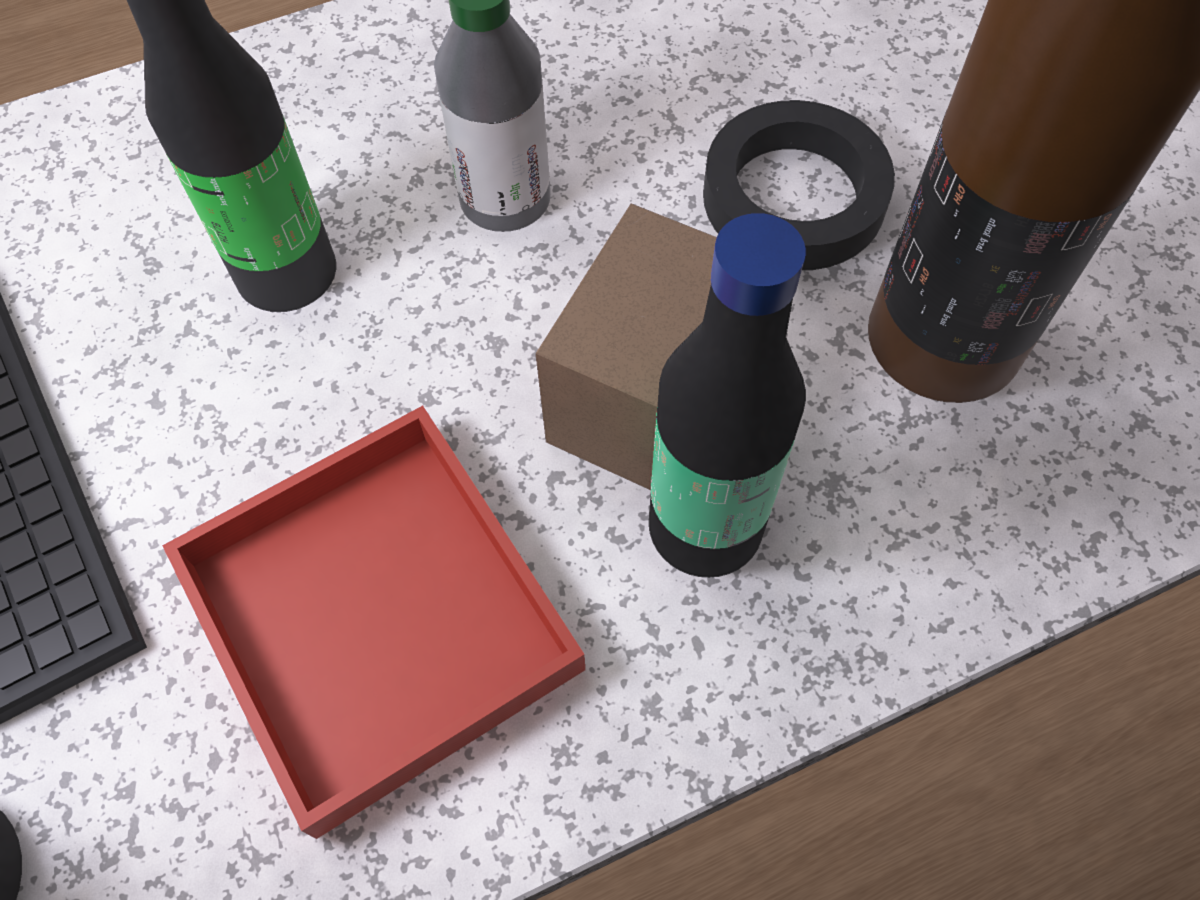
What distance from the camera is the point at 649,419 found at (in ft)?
1.66

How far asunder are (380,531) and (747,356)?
25.1cm

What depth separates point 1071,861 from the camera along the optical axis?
1347 mm

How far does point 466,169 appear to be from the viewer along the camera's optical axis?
0.61 m

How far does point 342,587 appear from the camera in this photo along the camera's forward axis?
21.54 inches

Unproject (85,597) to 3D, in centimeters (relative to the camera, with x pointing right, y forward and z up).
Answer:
(-25.3, 53.1, -7.2)

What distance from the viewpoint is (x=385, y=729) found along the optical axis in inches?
20.26

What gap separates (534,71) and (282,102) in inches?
8.73

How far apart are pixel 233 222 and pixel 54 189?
195 millimetres

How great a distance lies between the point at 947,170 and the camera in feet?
1.56

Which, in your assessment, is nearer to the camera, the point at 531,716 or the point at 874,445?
the point at 531,716

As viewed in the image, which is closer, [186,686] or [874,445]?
[186,686]

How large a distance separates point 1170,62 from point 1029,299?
141 millimetres

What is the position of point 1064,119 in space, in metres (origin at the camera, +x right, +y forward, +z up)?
(0.176, 0.410, 0.125)

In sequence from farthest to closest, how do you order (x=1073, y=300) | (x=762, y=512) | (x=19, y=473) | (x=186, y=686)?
(x=1073, y=300), (x=19, y=473), (x=186, y=686), (x=762, y=512)

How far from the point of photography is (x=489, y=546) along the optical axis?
55.7 cm

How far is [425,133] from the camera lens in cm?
68.9
